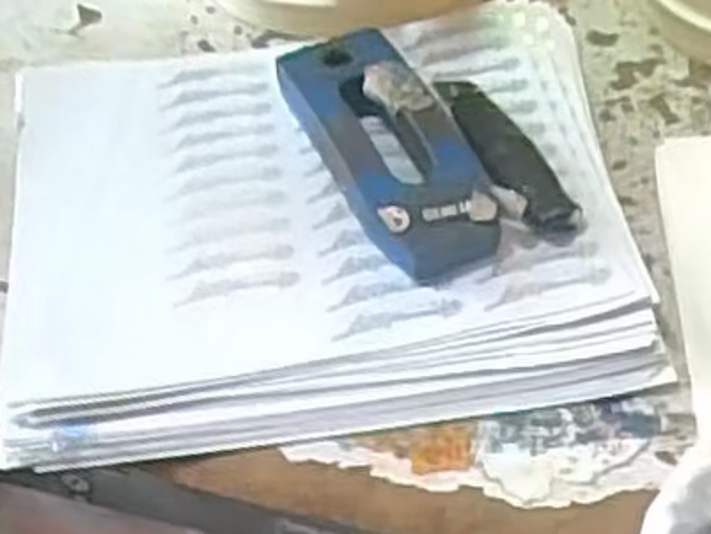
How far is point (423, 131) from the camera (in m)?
0.471
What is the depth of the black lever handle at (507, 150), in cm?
48.8
